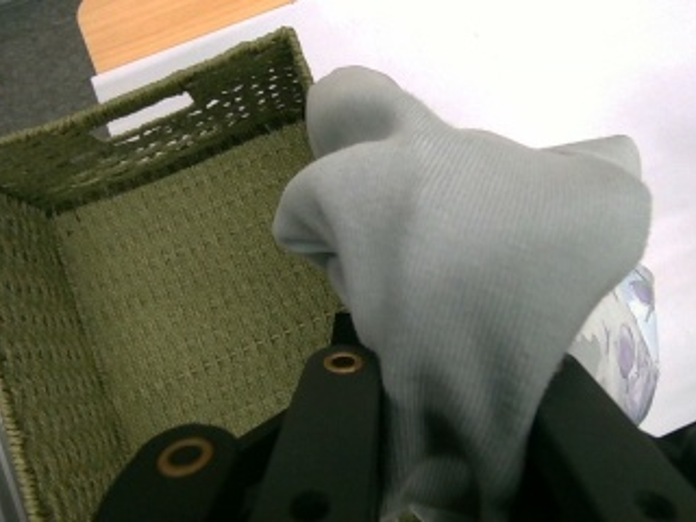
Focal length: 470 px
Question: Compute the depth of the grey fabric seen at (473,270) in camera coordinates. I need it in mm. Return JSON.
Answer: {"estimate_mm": 70}

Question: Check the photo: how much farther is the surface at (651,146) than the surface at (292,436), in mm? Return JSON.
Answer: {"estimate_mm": 365}

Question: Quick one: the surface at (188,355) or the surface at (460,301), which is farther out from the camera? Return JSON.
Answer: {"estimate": "surface at (188,355)"}

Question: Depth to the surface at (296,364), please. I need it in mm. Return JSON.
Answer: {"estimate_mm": 411}

